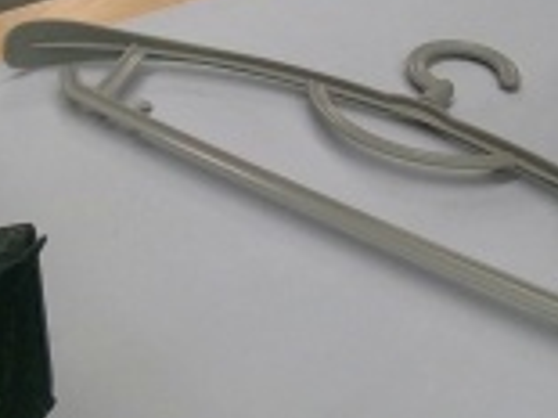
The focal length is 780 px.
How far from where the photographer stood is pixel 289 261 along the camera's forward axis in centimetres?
33.0

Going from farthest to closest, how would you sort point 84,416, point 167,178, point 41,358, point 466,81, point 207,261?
point 466,81
point 167,178
point 207,261
point 84,416
point 41,358

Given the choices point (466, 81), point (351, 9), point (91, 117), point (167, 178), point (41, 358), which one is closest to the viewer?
point (41, 358)

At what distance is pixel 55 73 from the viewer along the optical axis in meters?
0.437

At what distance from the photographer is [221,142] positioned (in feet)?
1.290

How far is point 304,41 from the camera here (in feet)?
1.547

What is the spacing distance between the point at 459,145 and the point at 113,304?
0.191 m

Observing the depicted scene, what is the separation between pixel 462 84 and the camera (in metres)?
0.439

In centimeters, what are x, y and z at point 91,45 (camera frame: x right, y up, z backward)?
(-10.7, 9.4, -45.1)

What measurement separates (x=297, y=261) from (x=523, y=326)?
9.5 cm

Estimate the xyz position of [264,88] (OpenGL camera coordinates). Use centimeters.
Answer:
(-0.8, 6.6, -43.2)

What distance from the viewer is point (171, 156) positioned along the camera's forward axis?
1.259 ft

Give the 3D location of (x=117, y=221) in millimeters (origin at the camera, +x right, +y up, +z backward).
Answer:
(-71, -6, -348)

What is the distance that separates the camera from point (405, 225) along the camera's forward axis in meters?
0.349

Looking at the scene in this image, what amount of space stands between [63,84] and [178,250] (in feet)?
0.471

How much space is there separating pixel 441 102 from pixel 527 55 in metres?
0.084

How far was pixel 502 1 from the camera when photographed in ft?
1.703

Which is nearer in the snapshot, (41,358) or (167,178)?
(41,358)

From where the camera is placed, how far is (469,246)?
13.33 inches

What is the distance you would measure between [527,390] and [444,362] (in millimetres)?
31

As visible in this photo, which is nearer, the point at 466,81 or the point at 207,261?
the point at 207,261

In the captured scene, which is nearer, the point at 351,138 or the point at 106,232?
the point at 106,232

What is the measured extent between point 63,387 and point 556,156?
25.9 centimetres
